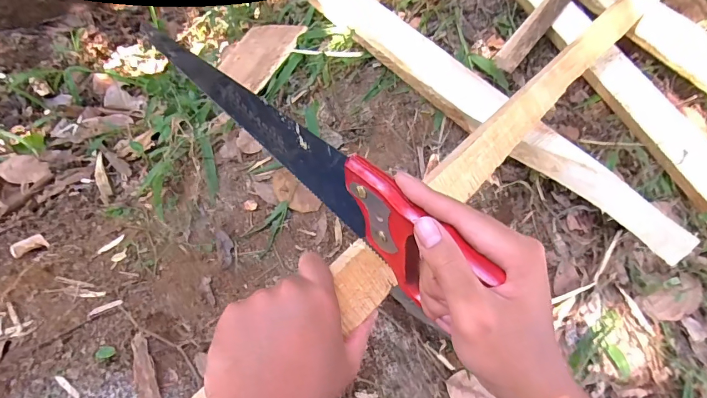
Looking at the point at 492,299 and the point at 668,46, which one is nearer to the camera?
the point at 492,299

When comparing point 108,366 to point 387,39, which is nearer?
point 108,366

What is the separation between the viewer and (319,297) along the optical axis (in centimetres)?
31.5

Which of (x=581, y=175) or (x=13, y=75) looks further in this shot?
(x=13, y=75)

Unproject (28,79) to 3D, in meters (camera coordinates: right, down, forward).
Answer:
(-0.831, -0.307, 1.061)

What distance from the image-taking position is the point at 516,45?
0.601 m

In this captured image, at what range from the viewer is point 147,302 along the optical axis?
1.703ft

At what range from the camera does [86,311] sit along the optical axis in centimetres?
52.0

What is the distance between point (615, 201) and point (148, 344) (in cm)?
58.4

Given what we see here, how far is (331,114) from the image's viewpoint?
0.684m

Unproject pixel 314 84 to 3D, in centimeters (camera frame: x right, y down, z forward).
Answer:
(-6.8, -19.8, 71.7)

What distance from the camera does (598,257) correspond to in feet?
1.755

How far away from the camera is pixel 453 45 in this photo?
67.3cm

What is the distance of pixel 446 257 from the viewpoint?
25.4cm

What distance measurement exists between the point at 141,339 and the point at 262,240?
18.2 cm

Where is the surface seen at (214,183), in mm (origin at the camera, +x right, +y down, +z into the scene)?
(-215, -24, 640)

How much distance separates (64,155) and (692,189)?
1.073m

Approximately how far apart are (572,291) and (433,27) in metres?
0.462

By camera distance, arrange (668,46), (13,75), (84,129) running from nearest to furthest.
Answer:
(668,46) → (84,129) → (13,75)

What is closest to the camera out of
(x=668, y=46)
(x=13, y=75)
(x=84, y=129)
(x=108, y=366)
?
(x=108, y=366)

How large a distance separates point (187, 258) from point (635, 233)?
1.867 feet

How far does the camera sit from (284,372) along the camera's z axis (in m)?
0.288

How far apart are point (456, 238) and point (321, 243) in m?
0.312
